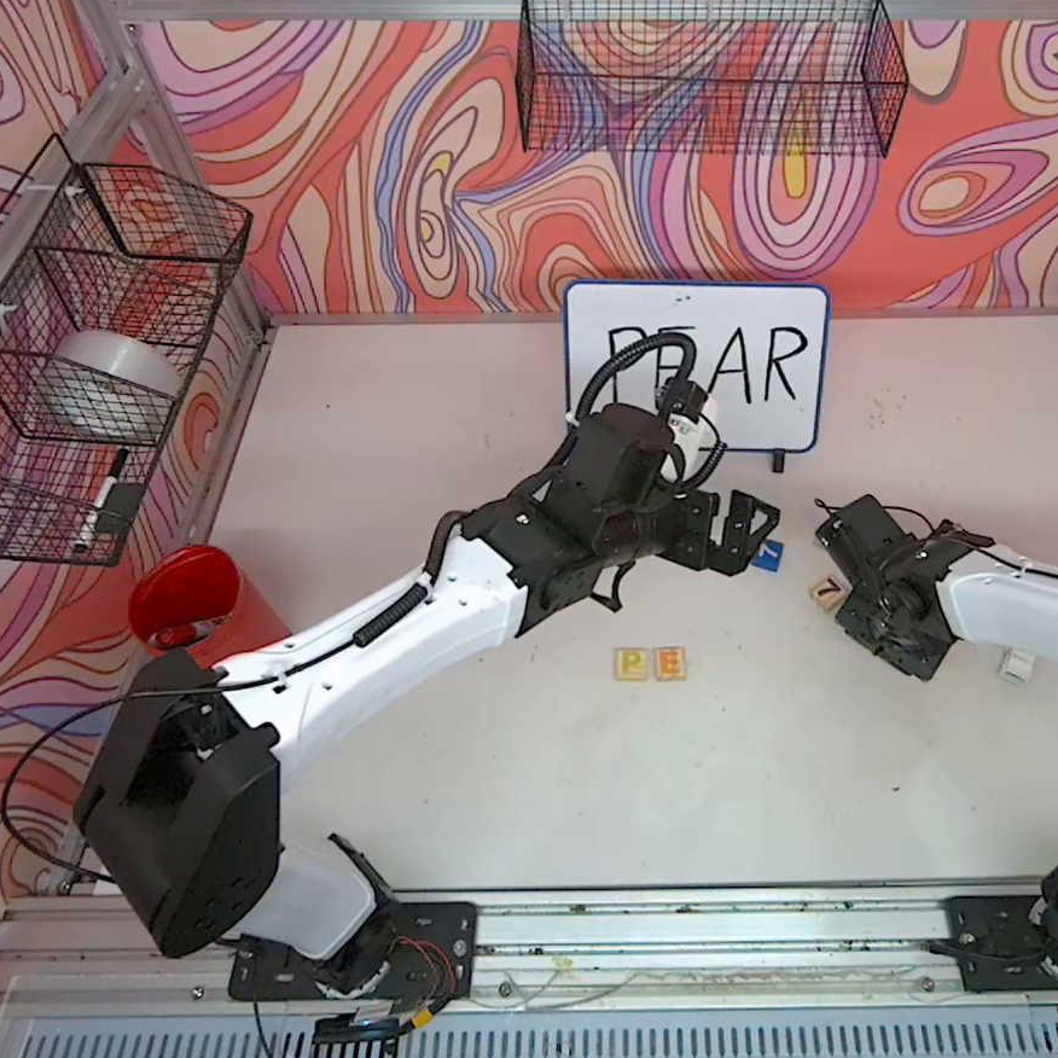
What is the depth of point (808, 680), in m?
0.90
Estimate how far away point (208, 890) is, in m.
0.42
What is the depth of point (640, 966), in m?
0.74
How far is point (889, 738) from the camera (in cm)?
86.6
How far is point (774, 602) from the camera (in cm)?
95.1
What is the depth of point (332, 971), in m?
0.64
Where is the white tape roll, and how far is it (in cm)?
(103, 381), 70.6 cm
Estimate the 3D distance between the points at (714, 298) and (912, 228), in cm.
34.8
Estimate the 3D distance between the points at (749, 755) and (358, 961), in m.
0.39
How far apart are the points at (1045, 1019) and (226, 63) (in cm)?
120.2
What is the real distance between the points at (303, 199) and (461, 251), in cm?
20.5
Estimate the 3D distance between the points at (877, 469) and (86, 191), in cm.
89.4
